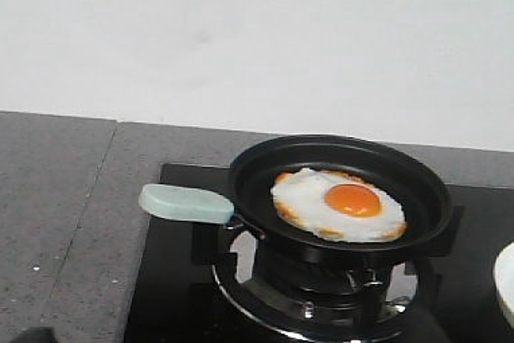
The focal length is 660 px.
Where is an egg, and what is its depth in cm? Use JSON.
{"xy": [333, 205], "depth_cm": 48.4}
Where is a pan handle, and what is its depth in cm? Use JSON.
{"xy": [168, 202], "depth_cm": 38.9}
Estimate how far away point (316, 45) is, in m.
0.70
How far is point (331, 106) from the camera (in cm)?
74.0
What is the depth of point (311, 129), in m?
0.76
